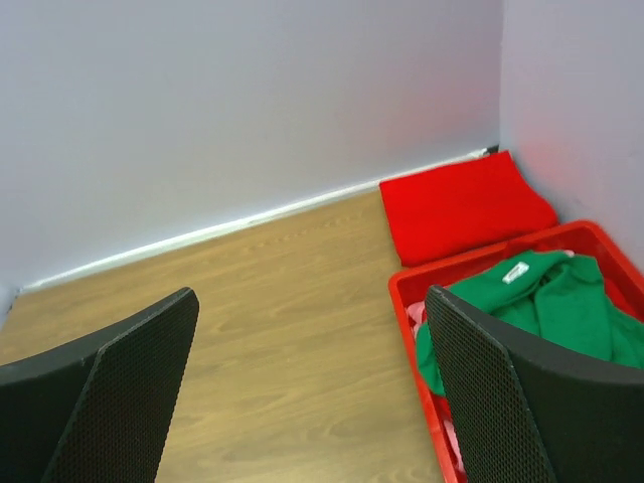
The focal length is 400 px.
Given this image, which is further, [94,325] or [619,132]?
[94,325]

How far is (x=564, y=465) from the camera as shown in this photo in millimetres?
66

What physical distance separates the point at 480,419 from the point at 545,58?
23.46 inches

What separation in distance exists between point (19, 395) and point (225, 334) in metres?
0.648

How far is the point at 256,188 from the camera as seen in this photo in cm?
82.1

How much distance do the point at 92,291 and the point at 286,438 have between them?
1.932 feet

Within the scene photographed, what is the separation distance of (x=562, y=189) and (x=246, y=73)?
0.530 metres

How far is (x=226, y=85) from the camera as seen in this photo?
655 mm

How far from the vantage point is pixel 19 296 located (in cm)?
94.0

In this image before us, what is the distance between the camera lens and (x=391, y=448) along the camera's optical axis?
49.7 cm

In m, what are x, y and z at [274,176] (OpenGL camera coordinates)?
(-0.103, 0.136, -0.802)

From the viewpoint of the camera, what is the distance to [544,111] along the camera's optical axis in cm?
58.2

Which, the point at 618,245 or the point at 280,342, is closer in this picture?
the point at 618,245

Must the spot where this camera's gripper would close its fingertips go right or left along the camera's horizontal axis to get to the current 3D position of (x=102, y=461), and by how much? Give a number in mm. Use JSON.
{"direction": "left", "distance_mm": 43}

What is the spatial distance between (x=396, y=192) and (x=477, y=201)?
0.142 meters

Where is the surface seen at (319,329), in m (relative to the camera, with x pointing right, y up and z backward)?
(-0.009, -0.138, -0.637)

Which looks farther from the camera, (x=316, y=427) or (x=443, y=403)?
(x=316, y=427)

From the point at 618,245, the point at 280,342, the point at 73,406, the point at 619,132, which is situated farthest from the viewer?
the point at 280,342

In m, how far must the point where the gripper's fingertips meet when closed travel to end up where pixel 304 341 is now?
0.502

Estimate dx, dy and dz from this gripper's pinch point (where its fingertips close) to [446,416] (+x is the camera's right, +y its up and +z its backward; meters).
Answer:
(0.147, -0.180, -0.305)

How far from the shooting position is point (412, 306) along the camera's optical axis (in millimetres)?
577

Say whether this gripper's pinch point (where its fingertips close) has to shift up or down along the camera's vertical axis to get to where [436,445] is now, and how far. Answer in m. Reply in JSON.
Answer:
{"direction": "down", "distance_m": 0.194}

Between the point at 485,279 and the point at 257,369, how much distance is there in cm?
36.9

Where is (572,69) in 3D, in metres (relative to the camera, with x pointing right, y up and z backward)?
(0.310, 0.218, -0.489)

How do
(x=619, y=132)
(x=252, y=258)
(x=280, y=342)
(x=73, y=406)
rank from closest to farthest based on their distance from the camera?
(x=73, y=406) < (x=619, y=132) < (x=280, y=342) < (x=252, y=258)

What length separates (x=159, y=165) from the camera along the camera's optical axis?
75.6 cm

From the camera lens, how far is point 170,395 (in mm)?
122
